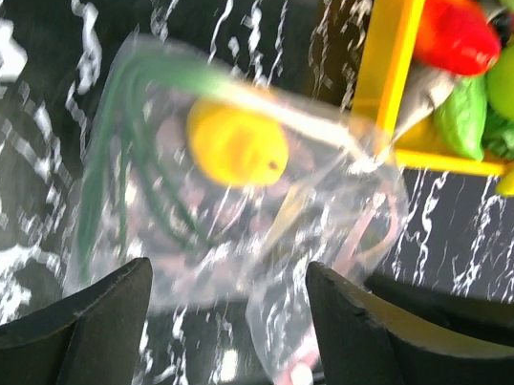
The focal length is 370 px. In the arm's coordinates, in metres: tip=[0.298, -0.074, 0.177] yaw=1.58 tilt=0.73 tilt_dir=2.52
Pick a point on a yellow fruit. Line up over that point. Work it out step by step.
Yellow fruit: at (237, 144)
Spot straight below the gripper: (129, 187)
Error right in the picture ≈ 0.064 m
Error up in the picture ≈ 0.035 m
Picture right, in the arm's axes = (cos(yaw), sin(yaw)) = (cos(1.58), sin(1.58)) = (-0.009, 1.000)
Picture up, in the arm's axes = (-sin(yaw), cos(yaw)) = (-1.000, -0.009)
Move = error right * picture right + error up * picture up = 0.064 * (-0.009, 1.000) + 0.035 * (-1.000, -0.009) = (-0.036, 0.064) m
New position = tip + move = (0.298, -0.074) + (-0.036, 0.064) = (0.262, -0.010) m
Length of the move = sqrt((-0.036)^2 + 0.064^2) = 0.073 m
Lined up before the move (within 0.02 m)? 0.073 >= 0.02, so no
